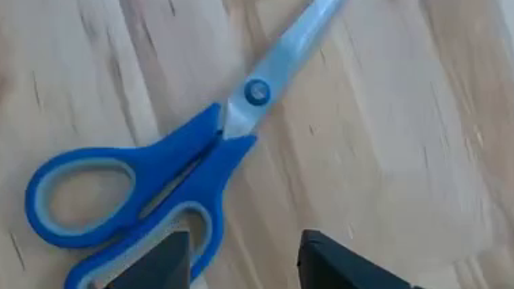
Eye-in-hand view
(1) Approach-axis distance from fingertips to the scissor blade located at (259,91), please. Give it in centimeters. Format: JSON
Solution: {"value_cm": 9.3}
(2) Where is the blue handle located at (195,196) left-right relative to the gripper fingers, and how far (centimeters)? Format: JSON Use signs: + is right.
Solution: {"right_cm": -1.6}
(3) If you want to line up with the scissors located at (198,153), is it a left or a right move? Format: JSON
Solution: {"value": "left"}
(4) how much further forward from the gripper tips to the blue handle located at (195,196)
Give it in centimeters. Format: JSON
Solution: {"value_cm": 7.1}
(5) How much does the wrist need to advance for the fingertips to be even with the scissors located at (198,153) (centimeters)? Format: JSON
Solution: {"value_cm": 8.1}
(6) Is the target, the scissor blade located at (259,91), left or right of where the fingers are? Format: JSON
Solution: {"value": "right"}
